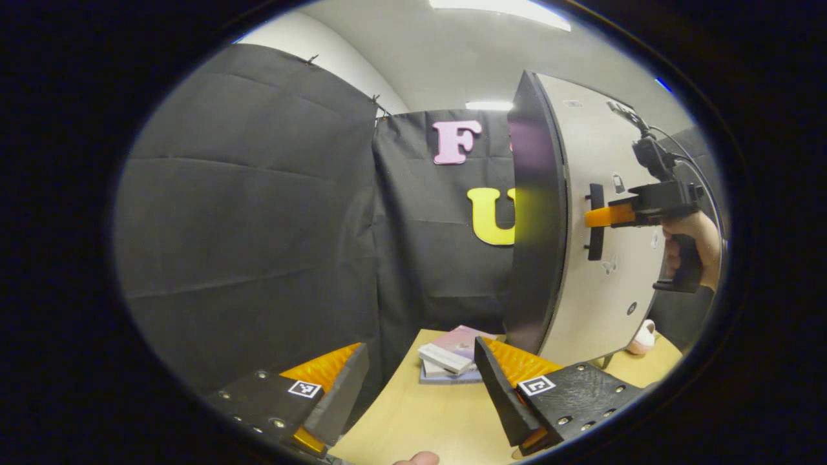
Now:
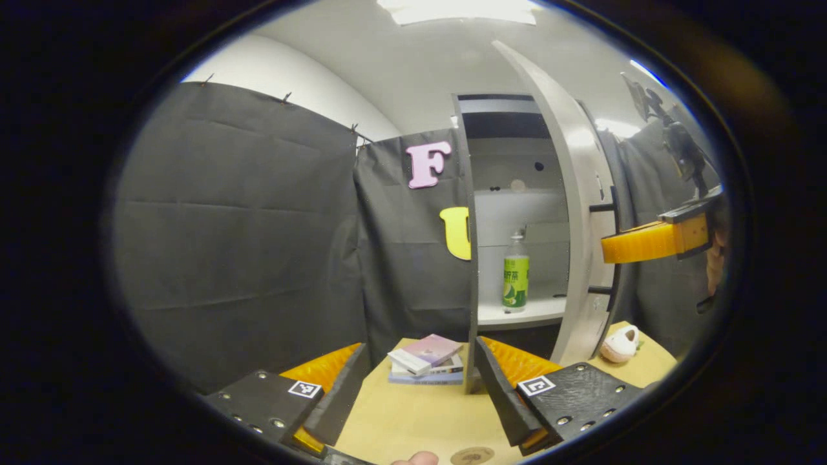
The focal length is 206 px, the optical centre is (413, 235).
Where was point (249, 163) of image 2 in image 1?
[260, 116]
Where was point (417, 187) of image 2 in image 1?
[443, 163]
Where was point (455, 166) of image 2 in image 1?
[485, 146]
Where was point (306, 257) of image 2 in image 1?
[317, 231]
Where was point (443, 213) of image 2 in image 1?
[471, 193]
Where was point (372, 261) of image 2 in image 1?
[389, 241]
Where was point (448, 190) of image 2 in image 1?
[477, 169]
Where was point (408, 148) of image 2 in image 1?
[435, 123]
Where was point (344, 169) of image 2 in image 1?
[363, 138]
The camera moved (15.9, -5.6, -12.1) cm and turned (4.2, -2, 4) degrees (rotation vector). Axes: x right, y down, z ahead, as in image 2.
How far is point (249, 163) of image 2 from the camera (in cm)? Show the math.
In image 1: (260, 116)
Lens distortion: too large to triangulate
Depth ~ 66.6 cm
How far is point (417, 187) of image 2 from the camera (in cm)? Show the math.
In image 1: (443, 163)
Lens distortion: too large to triangulate
Depth ~ 127.2 cm
